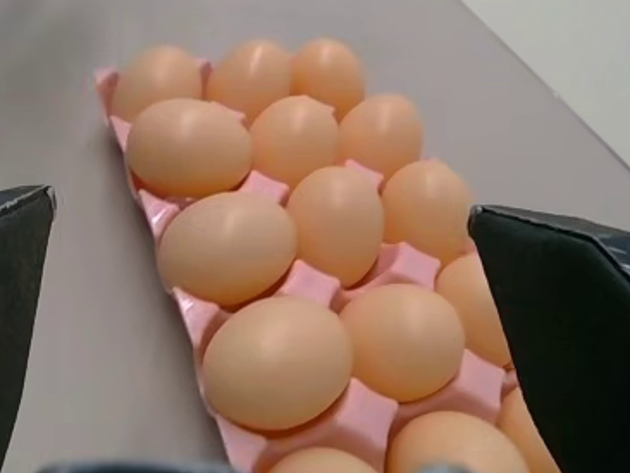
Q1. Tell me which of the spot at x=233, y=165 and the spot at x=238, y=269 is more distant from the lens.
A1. the spot at x=233, y=165

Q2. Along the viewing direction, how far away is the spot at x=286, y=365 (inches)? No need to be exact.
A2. 8 in

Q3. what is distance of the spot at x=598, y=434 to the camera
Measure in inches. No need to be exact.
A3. 3 in

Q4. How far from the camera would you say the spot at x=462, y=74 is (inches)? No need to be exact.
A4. 17 in

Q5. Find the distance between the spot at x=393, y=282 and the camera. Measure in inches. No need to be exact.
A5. 10 in

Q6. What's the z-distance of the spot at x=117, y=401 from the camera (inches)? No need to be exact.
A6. 9 in

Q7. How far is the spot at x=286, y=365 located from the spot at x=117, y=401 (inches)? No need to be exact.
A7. 3 in

